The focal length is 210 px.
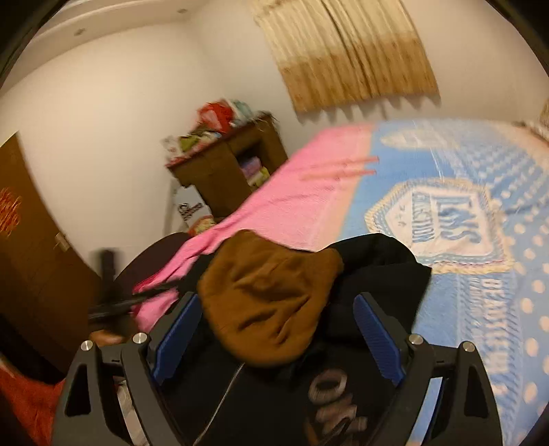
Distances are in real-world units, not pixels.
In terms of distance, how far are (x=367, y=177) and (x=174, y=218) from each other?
69.21 inches

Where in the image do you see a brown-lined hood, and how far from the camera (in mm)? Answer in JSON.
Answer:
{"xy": [270, 295], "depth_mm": 280}

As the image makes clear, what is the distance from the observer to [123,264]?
142.7 centimetres

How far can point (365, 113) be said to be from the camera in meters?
1.53

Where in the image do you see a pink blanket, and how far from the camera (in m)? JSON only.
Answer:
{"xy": [298, 199], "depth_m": 0.594}

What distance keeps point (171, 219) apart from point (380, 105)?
215.5cm

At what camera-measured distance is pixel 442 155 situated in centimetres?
48.5

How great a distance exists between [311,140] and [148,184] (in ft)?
4.64

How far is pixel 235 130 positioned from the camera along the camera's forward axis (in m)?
1.68

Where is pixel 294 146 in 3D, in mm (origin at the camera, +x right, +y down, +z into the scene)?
(188, -992, 2158)

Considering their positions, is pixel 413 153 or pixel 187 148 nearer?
pixel 413 153

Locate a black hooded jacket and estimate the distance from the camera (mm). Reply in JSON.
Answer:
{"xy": [377, 274], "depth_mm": 275}

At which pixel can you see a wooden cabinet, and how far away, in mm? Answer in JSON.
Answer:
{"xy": [226, 164], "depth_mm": 1637}

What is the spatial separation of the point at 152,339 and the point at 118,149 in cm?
191.8

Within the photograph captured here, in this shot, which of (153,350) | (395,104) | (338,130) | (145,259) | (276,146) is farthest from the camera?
(276,146)

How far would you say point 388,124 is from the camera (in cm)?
89.8

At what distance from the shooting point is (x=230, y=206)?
172.6 cm

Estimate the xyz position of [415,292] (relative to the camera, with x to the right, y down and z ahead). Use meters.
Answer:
(0.184, 0.075, 0.229)

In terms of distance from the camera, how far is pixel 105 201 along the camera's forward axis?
1.26 metres

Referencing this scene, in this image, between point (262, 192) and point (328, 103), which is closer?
point (262, 192)

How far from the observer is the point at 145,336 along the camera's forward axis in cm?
7.3

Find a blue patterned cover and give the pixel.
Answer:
(481, 206)

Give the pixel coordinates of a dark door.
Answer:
[28,241]
